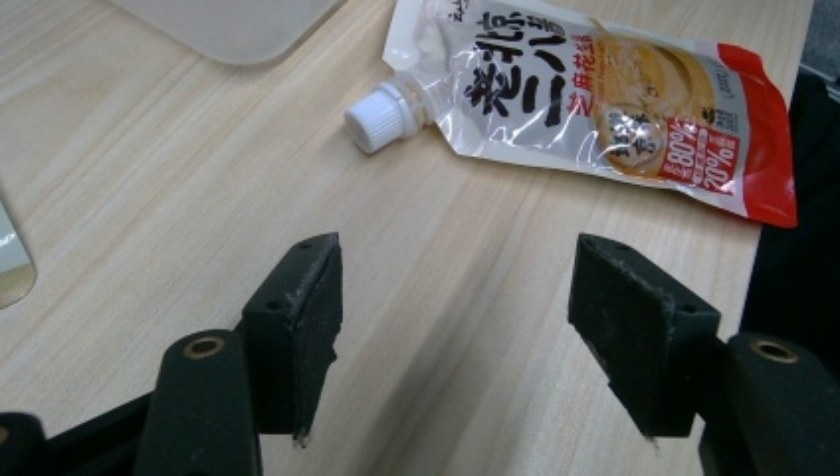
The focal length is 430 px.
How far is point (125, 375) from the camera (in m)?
0.12
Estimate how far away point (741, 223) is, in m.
0.16
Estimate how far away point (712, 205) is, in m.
0.15
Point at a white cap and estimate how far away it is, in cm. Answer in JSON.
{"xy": [381, 121], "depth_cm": 14.8}
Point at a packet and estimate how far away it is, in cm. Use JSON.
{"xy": [549, 90], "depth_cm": 15.6}
